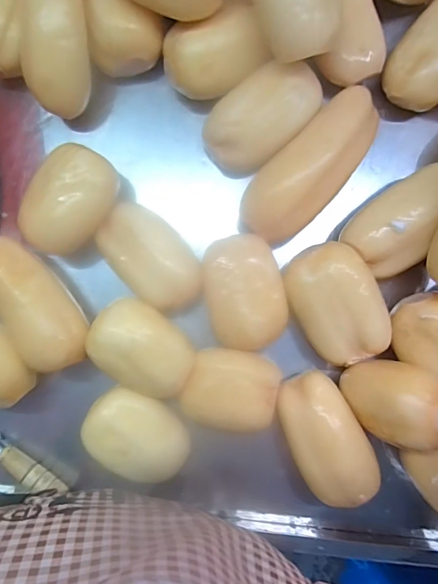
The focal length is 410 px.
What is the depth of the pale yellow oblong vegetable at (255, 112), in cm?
44.4
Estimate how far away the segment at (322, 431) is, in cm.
44.3
